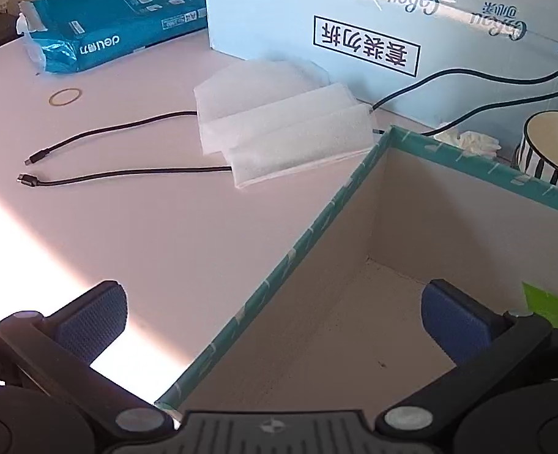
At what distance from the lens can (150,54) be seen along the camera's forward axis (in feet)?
1.926

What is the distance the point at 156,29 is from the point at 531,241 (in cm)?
56.5

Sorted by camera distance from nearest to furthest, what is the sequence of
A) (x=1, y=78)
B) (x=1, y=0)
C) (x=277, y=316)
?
(x=277, y=316) < (x=1, y=78) < (x=1, y=0)

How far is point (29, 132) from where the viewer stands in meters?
0.459

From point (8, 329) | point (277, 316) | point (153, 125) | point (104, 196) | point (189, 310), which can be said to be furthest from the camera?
point (153, 125)

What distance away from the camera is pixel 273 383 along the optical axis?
0.254m

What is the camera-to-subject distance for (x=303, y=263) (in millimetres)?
205

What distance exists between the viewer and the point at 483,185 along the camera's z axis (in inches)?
9.41

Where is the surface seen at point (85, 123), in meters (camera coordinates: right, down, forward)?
(-0.215, -0.111, 0.469)

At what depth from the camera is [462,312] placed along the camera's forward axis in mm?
114

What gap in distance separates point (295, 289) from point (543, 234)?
0.488 ft

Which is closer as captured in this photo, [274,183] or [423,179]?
[423,179]

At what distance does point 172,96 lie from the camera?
0.505m

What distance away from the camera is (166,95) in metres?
0.505

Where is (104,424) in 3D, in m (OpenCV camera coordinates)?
(-0.026, 0.030, 0.061)

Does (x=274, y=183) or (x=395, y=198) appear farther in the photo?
(x=274, y=183)

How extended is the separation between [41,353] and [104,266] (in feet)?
0.876

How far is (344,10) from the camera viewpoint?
434 millimetres

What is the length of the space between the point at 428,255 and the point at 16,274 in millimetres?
309

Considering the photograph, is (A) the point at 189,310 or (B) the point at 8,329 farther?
(A) the point at 189,310

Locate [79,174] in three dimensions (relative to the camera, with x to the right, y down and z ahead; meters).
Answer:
(-0.190, -0.047, 0.406)

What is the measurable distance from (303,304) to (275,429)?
0.174 m

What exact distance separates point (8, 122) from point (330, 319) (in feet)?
1.446
